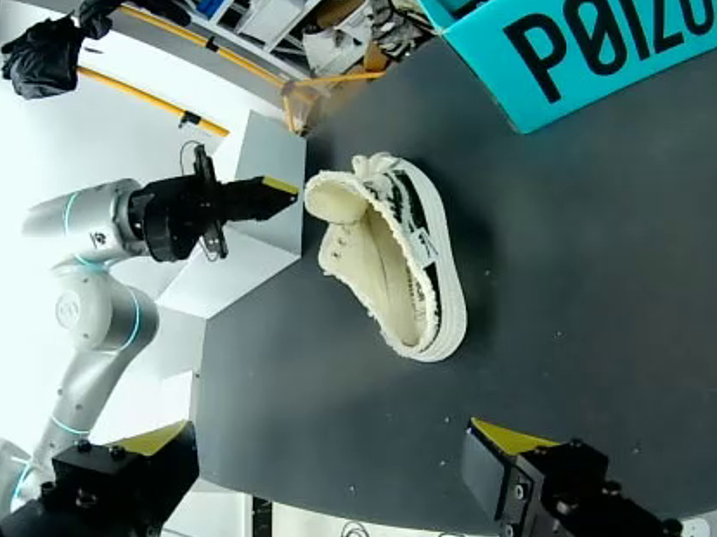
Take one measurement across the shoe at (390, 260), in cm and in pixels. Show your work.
Physical size ≈ 12.6 cm
Endpoints: (328, 275), (449, 246)
Apparent size = √((449 − 328)² + (275 − 246)²) = 124 px
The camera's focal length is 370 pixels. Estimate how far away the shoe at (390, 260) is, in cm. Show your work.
Depth = focal length × physical size ÷ apparent size = 370 × 12.6 ÷ 124 = 37.6 cm
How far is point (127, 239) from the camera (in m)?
0.366
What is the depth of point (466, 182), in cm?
37.0
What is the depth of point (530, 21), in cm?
19.8
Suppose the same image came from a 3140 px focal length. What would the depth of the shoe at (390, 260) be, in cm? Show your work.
Depth = focal length × physical size ÷ apparent size = 3140 × 12.6 ÷ 124 = 319.1 cm
